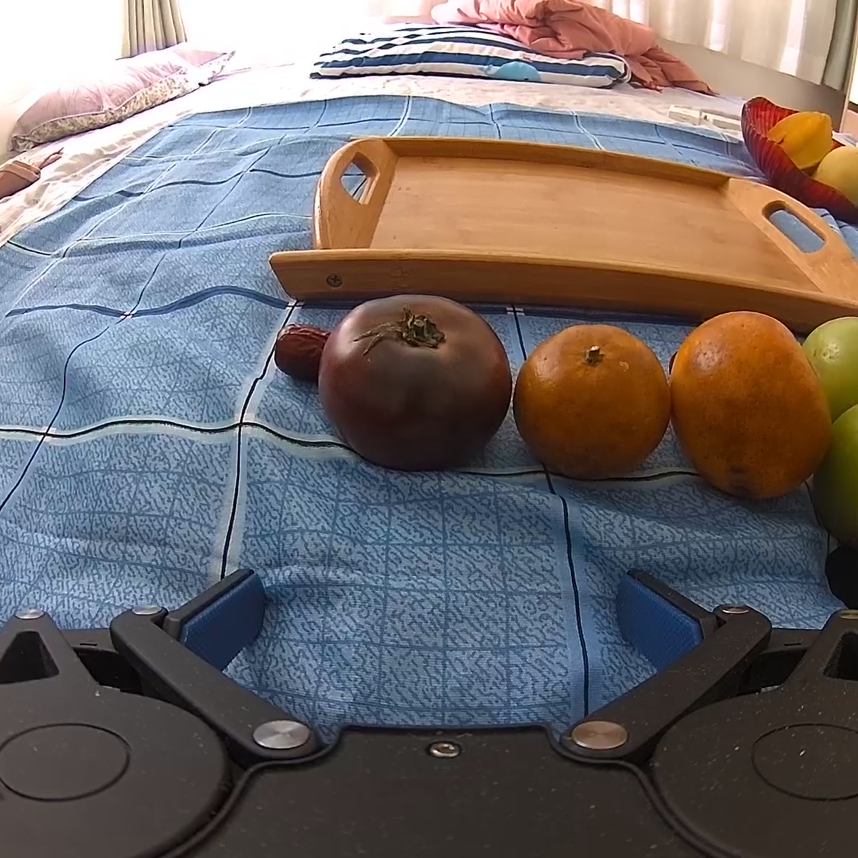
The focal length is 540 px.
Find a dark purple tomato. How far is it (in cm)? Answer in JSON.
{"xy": [415, 381], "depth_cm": 16.1}
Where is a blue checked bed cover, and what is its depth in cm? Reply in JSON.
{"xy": [83, 439], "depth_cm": 18.3}
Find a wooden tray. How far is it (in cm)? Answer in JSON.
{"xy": [562, 214], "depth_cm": 33.3}
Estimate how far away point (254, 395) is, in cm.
18.6
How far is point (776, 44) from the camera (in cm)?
115.8
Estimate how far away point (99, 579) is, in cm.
14.3
